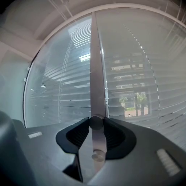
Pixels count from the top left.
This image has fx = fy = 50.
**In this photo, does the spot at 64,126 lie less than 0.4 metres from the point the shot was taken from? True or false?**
True

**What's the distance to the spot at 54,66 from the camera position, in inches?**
10 inches

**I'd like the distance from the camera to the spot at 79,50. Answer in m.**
0.21 metres

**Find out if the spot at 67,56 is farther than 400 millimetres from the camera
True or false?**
False

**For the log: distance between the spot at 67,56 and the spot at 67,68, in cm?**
7 centimetres

